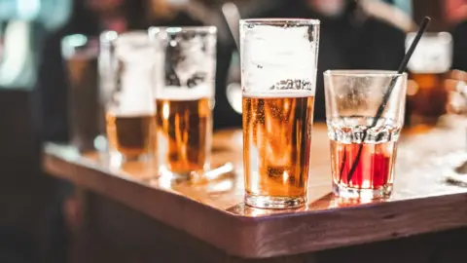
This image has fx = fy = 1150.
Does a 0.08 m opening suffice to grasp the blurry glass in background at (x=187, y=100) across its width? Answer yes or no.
Yes
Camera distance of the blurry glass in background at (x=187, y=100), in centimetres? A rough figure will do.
That's 111 cm.
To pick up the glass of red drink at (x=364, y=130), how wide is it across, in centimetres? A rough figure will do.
It's about 6 cm across.
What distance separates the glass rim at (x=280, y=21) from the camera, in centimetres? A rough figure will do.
I'd estimate 93 cm.
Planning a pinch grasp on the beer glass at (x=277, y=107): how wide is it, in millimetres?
I'd estimate 58 mm.
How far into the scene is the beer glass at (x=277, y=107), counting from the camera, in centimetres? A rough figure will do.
Somewhere near 94 cm.
